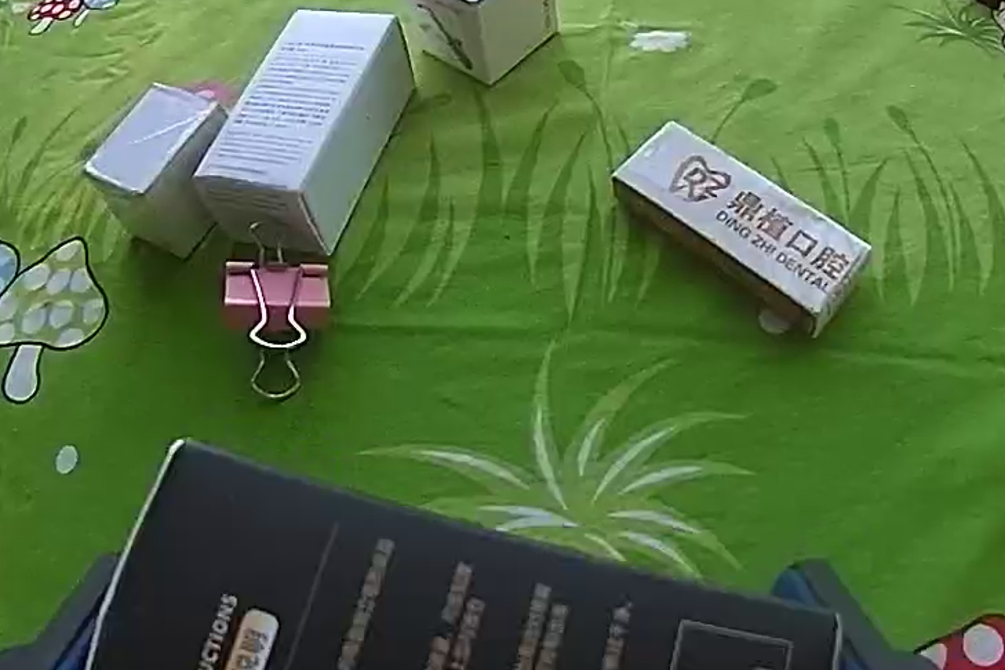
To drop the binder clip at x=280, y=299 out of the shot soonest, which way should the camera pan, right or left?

right

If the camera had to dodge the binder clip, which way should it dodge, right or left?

right

